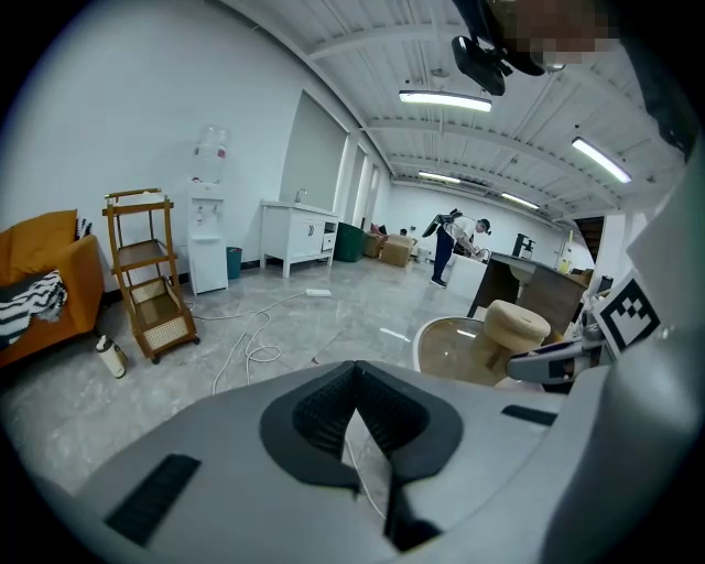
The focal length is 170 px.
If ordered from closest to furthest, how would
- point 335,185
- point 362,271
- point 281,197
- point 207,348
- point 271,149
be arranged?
point 207,348
point 271,149
point 281,197
point 362,271
point 335,185

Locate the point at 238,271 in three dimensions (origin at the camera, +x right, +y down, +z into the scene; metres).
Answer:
(-1.079, -0.087, 1.413)

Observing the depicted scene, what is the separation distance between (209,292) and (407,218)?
511.4cm

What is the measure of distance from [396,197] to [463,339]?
5.343 metres

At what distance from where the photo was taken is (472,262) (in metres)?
2.202

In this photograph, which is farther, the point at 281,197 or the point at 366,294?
the point at 281,197

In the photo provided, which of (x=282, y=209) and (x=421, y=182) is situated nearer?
(x=282, y=209)

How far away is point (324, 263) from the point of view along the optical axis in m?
2.497

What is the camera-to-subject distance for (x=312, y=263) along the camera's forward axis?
236.8cm

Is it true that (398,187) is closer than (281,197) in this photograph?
No

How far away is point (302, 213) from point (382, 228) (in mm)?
3415

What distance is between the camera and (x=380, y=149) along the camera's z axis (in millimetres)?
3289

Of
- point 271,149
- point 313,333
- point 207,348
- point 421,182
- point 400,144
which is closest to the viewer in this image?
point 207,348

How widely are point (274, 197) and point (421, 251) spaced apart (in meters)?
4.457

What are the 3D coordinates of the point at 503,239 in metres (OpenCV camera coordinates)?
(4.390, -1.183, 3.707)

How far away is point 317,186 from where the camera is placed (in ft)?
7.971

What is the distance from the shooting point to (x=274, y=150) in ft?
4.778

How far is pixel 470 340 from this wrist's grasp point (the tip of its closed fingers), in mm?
501

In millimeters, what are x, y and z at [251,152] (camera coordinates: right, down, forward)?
(-982, -1269, 1252)

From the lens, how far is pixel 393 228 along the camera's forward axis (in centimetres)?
505.4

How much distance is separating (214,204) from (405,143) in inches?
157.45

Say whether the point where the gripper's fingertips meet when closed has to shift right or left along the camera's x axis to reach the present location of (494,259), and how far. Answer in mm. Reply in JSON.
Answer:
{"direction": "right", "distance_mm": 1258}

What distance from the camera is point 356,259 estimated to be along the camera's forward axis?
2.965 metres

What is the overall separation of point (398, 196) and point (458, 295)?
3.839 meters

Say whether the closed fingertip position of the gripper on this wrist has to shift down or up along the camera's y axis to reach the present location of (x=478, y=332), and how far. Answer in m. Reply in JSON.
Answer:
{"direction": "down", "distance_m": 0.114}

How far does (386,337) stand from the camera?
3.460 ft

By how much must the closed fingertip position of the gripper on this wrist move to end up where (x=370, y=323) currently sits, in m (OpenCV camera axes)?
(0.135, 0.261, 1.083)
